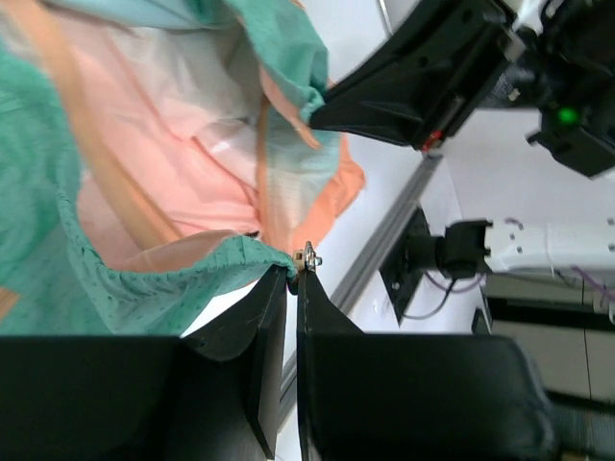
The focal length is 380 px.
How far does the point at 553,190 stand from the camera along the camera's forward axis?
2.517 feet

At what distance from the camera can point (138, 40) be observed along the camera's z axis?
277mm

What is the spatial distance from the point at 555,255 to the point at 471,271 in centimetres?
11.5

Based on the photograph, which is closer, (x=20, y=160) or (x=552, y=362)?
(x=20, y=160)

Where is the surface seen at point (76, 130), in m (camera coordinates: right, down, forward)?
(-0.152, -0.068, 0.246)

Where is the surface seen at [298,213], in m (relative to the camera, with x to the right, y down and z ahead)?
(-0.009, -0.020, 0.374)

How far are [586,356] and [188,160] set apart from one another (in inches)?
146.73

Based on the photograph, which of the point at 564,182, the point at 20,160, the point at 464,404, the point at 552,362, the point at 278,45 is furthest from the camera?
the point at 552,362

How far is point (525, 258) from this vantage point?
51.8 centimetres

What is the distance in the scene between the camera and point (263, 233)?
0.383 metres

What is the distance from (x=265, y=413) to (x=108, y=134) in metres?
0.259

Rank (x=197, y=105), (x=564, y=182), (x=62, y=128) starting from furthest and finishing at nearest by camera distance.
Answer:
(x=564, y=182) > (x=197, y=105) > (x=62, y=128)

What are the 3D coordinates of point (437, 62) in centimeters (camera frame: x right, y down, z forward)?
(8.0, -10.6, 23.1)

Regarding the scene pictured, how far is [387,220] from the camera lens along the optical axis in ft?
2.101

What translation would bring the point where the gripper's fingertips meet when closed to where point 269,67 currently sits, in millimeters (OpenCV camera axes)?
(-20, -131, 108)

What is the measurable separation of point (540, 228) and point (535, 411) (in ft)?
1.873

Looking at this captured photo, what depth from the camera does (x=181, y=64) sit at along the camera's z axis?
0.310 m

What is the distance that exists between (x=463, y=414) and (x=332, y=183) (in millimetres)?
429

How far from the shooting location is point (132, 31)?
0.899 feet

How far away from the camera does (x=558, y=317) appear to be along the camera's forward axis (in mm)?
3062

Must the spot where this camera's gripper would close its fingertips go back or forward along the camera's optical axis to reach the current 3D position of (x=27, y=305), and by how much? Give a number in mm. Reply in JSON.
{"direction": "forward", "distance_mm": 63}

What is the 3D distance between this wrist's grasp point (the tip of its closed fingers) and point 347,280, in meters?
0.396

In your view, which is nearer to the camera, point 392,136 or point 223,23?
point 392,136

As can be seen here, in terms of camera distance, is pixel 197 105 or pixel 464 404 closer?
pixel 464 404

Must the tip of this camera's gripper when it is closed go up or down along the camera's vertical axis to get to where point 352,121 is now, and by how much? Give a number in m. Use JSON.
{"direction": "up", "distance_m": 0.097}

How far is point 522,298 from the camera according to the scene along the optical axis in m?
3.257

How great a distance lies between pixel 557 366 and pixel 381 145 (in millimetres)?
3480
